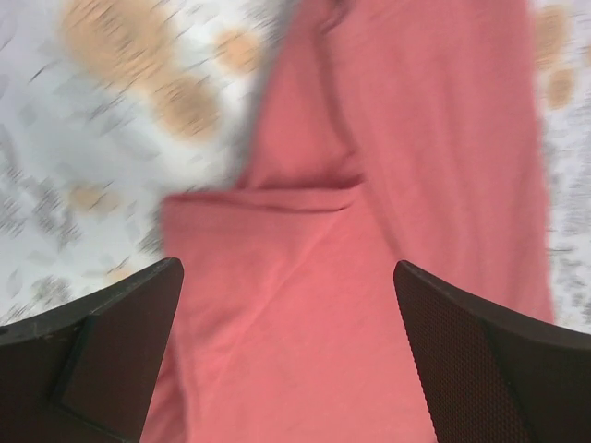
the surface at (276, 371) compared to the surface at (203, 159), nearer: the surface at (203, 159)
greater camera distance (the surface at (547, 17), the surface at (296, 110)): the surface at (547, 17)
the surface at (108, 22) observed depth: 15.8 centimeters
estimated depth of the surface at (110, 164): 17.8 centimeters
the surface at (312, 261) camera distance: 23.9 centimeters
